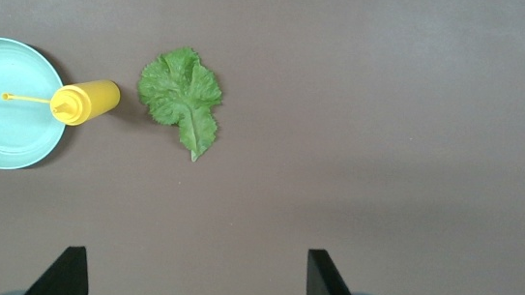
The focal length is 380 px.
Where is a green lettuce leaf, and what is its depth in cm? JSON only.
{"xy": [179, 90], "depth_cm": 56.2}
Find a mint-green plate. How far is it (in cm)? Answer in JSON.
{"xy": [1, 133], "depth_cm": 58.2}
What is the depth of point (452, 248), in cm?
60.9
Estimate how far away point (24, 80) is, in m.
0.57
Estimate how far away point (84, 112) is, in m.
0.44
